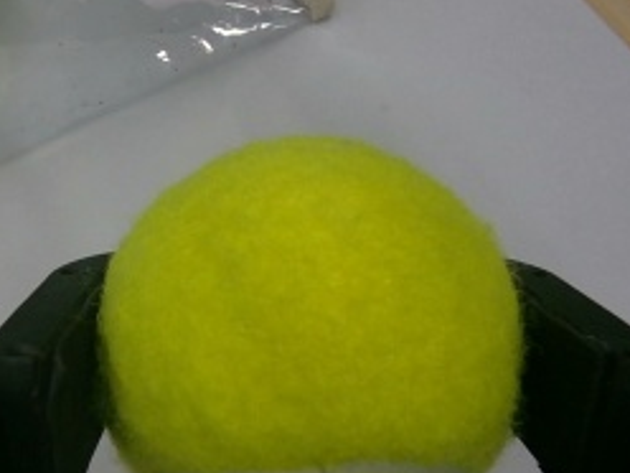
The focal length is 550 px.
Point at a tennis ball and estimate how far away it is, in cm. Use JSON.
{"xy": [308, 316], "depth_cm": 6.8}
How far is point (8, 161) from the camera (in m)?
0.208
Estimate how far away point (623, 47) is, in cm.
23.8
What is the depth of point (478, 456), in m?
0.073
